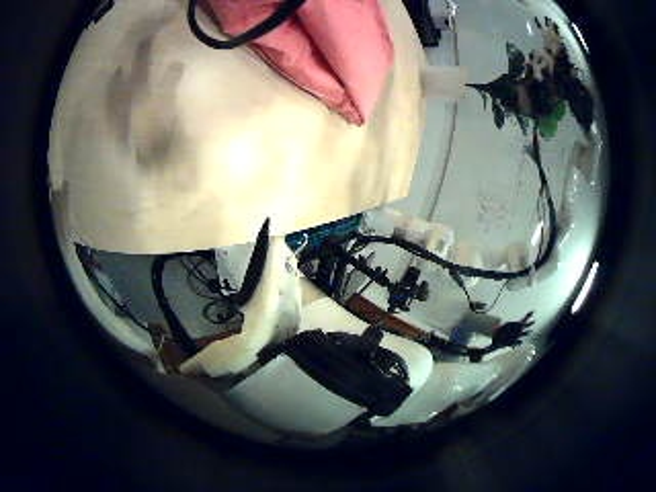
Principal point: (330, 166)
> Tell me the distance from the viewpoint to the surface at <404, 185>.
29.0 in
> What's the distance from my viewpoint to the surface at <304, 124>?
8.7 in
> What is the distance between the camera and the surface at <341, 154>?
11.8 in
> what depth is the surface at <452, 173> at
39.5 in
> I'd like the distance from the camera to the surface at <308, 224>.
11.0 in
